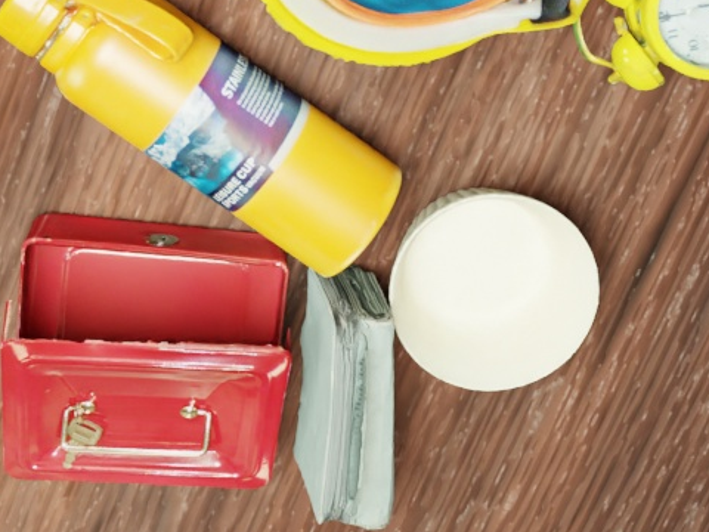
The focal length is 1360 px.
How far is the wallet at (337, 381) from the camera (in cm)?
77.2
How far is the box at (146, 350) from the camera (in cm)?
77.7
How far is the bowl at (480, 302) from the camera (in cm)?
77.3
